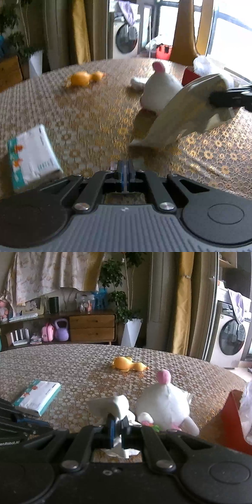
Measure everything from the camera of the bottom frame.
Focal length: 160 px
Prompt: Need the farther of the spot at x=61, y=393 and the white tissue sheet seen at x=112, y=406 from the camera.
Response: spot at x=61, y=393

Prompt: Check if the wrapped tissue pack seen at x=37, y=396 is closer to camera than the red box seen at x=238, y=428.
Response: no

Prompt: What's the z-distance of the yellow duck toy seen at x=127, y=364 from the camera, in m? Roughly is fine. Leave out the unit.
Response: 0.50

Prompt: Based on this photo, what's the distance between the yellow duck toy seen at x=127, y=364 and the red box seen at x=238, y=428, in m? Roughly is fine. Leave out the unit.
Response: 0.36

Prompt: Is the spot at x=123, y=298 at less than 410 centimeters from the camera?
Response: yes

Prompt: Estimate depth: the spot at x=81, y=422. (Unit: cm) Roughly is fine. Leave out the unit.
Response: 31

